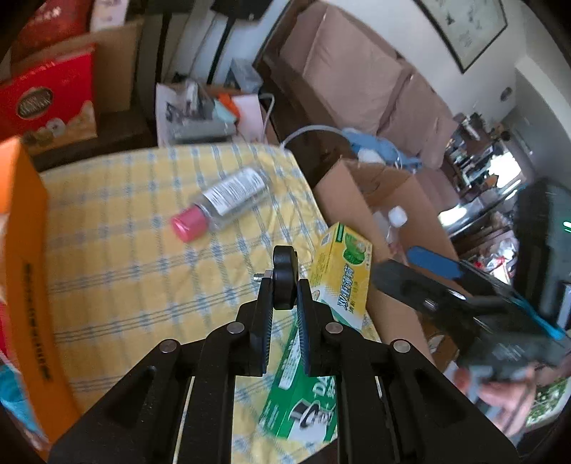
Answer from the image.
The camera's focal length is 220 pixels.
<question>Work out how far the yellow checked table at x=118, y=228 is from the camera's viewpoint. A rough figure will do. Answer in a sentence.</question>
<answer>It's about 0.18m away.</answer>
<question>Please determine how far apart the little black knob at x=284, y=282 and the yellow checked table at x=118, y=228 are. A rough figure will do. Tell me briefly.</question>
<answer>About 0.18m, straight-line.</answer>
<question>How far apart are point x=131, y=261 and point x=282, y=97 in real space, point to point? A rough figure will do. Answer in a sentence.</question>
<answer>They're about 0.63m apart.</answer>
